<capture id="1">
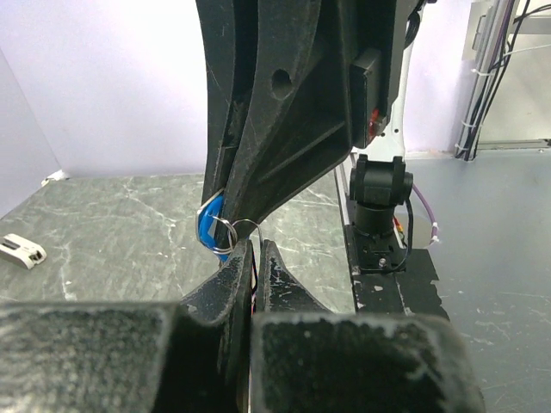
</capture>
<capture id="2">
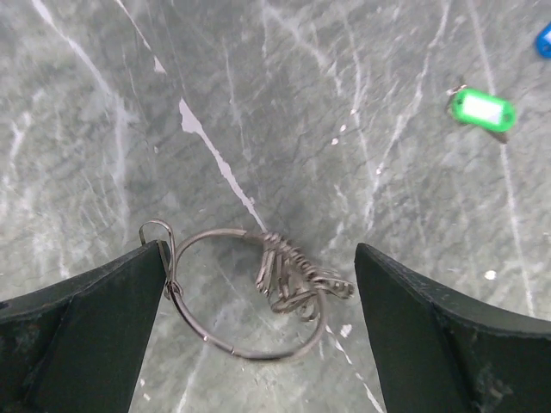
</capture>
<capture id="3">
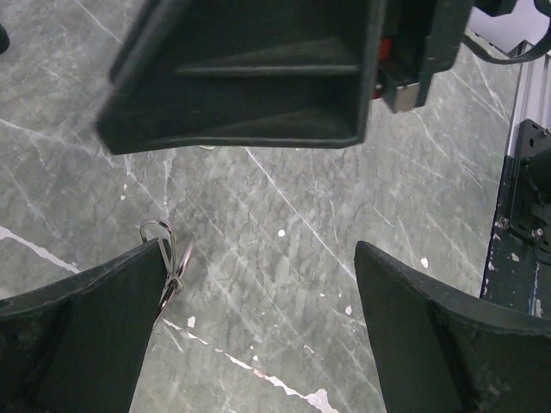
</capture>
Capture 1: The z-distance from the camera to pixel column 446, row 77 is 0.70 m.
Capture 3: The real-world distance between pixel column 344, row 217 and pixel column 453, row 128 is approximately 0.22 m.
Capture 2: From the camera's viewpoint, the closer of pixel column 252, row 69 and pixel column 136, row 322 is pixel column 136, row 322.
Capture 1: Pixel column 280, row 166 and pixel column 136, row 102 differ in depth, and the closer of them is pixel column 280, row 166.
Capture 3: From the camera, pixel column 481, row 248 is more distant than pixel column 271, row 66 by 0.30 m.
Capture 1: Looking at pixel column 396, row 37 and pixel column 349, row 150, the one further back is pixel column 349, row 150.
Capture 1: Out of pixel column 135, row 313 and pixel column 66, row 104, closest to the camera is pixel column 135, row 313.
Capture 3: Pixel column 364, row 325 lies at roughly 0.31 m from the camera.
